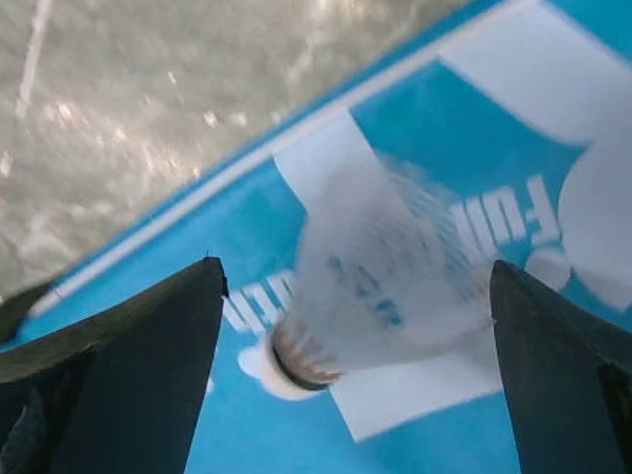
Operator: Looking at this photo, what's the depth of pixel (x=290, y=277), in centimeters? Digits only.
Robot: 18.8
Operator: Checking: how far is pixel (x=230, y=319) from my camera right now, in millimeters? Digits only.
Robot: 198
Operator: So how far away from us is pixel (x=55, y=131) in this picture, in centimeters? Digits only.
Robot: 21.6
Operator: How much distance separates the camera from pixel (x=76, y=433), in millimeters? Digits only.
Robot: 84
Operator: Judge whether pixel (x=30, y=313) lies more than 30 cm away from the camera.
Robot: Nope
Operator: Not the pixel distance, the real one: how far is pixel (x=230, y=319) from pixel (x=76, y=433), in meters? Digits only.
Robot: 0.113
